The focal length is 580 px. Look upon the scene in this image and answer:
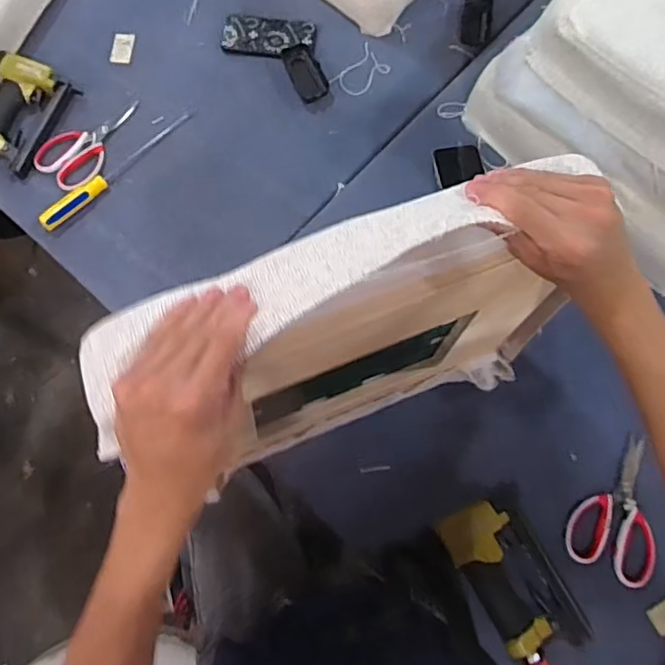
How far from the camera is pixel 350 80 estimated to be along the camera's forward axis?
100.3 cm

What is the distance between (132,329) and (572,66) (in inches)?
27.56

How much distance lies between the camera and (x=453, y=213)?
0.415 metres

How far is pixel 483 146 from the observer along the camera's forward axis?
96.5 cm

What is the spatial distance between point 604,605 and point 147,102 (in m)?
1.007

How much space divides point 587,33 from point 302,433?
2.092ft

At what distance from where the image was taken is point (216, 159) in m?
0.935

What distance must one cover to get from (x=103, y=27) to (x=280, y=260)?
843mm

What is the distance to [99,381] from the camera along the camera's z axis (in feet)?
1.292

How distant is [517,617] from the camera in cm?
74.6

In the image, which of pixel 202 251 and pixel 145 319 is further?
pixel 202 251

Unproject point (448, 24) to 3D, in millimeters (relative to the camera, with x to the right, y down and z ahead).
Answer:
(216, -575, 1049)

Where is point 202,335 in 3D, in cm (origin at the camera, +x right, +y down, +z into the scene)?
(-8.2, 0.1, 36.4)

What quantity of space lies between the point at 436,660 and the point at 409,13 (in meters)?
1.031

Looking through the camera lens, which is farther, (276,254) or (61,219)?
(61,219)

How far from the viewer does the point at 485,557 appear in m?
0.744

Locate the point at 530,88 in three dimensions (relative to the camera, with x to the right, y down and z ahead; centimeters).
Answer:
(29.2, -36.1, 83.8)

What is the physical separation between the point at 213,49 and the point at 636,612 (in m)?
1.065

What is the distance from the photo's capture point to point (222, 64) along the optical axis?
989mm

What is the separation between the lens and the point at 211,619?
68.5cm

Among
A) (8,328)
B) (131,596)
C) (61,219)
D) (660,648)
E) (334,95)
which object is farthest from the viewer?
(8,328)

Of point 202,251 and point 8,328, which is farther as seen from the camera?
point 8,328

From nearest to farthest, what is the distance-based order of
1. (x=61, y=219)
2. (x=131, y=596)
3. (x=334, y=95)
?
1. (x=131, y=596)
2. (x=61, y=219)
3. (x=334, y=95)
